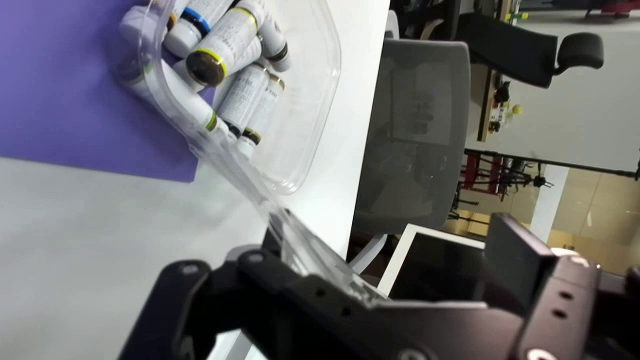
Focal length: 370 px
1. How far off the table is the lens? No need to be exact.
It's 9 inches up.
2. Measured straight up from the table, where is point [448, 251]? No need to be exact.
Its height is 6 inches.
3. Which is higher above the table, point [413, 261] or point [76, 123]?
Point [413, 261] is higher.
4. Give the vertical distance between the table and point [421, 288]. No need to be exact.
It's 6 inches up.
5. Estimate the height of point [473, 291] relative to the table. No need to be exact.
Its height is 8 inches.
